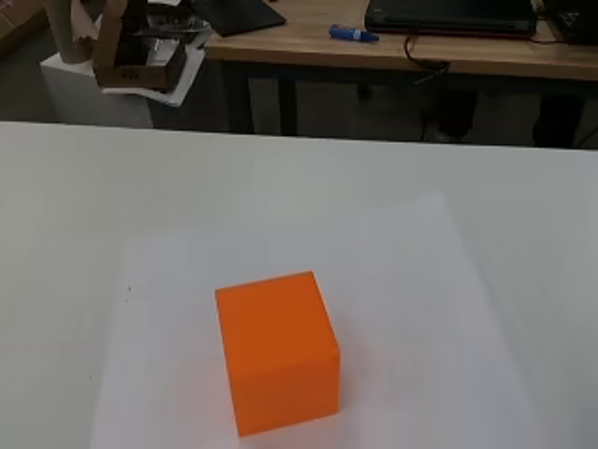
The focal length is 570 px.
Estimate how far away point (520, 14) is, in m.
1.219
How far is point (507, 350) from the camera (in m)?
0.508
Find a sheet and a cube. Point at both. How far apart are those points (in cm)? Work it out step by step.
Sheet: at (421, 318), depth ≈ 53.6 cm
Cube: at (279, 350), depth ≈ 41.9 cm
Offset in the image plane ≈ 12.9 cm
Depth offset = 53.6 - 41.9 = 11.7 cm
Distance = √(offset in the image plane² + depth offset²) = √(12.9² + 11.7²) = 17.4 cm
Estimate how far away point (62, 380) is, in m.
0.500
